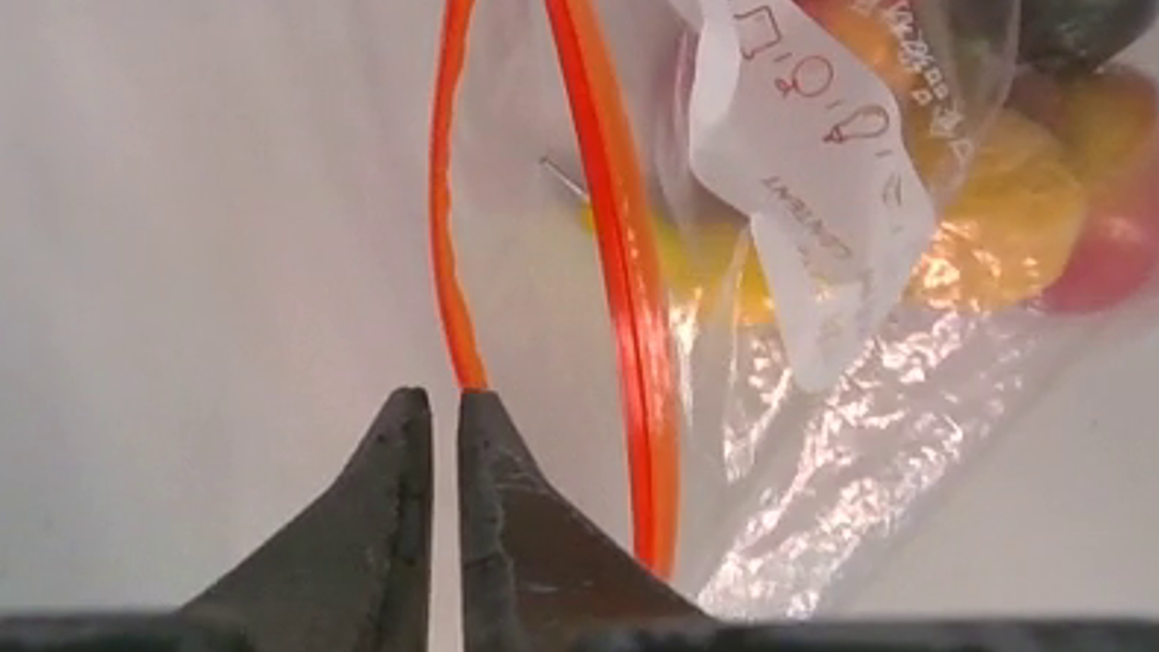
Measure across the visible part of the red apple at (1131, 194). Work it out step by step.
Real size ≈ 6.7 cm
Opposite edges: (1130, 71), (1133, 294)
Size in the image = √((1133 − 1130)² + (294 − 71)²) = 223 px
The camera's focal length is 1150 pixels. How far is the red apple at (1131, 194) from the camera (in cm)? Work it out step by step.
Depth = focal length × real size / size in the image = 1150 × 6.7 / 223 = 34.6 cm
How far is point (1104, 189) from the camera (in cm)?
31.4
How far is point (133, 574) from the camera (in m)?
0.291
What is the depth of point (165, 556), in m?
0.293
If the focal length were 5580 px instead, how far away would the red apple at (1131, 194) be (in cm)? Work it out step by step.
Depth = focal length × real size / size in the image = 5580 × 6.7 / 223 = 167.7 cm
